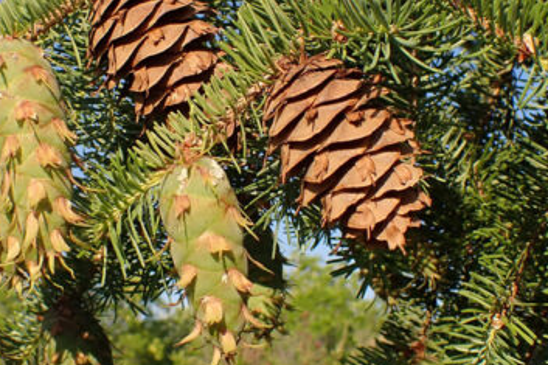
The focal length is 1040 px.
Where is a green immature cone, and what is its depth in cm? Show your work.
Location: (17, 160)
Edge pixels: (8, 39), (30, 281)
Size in pixels = sqrt((30 - 8)**2 + (281 - 39)**2) = 243 px
Physical size ~ 12.0 cm
Depth = focal length * physical size / size in pixels = 1040 * 12.0 / 243 = 51.4 cm
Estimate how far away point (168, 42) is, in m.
0.583
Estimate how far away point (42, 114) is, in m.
0.523
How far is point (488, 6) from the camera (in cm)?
54.5
